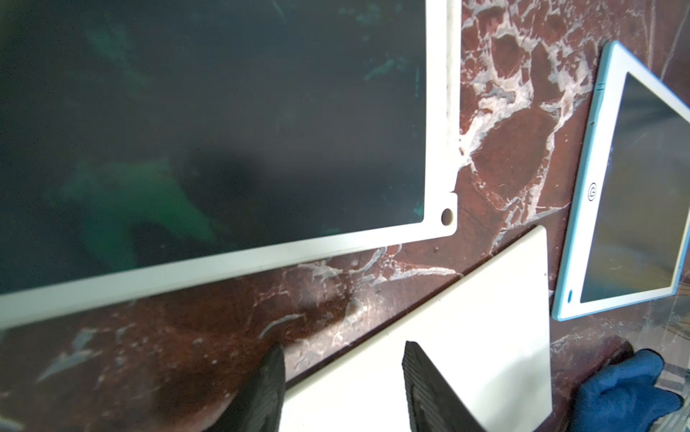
<question>Of right or left, which half of the picture contains the part of the blue cloth at column 619, row 401?</question>
<answer>right</answer>
<question>Should someone behind the camera, looking the same way, grab the white-framed tablet at column 626, row 237 with their left or right hand to avoid reaching across their body?</question>
<answer>right</answer>
